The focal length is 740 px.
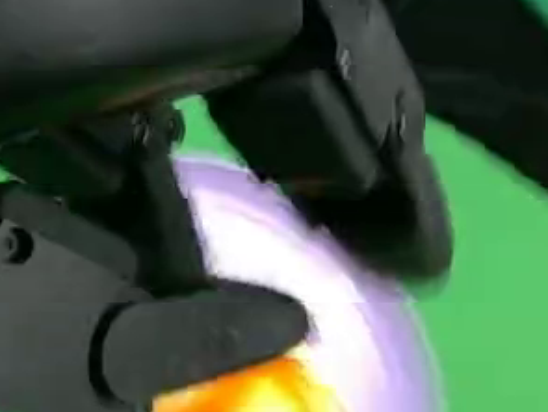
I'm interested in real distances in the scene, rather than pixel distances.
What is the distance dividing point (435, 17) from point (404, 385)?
748 millimetres

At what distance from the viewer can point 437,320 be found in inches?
16.58

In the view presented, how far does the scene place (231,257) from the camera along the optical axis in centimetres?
36.7

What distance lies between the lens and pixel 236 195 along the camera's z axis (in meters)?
0.39

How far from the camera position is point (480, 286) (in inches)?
18.52

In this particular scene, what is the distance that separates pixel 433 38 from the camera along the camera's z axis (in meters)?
1.01

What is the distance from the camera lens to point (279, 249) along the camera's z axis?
0.39 meters

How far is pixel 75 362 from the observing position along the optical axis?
0.10 m

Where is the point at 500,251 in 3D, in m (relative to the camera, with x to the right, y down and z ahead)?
(0.163, 0.033, 0.518)

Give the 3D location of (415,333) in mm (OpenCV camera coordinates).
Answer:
(72, 65, 367)

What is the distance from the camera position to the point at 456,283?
45.8 centimetres

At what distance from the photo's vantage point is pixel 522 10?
0.95 meters

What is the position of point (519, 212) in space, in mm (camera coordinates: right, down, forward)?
(197, 5, 578)
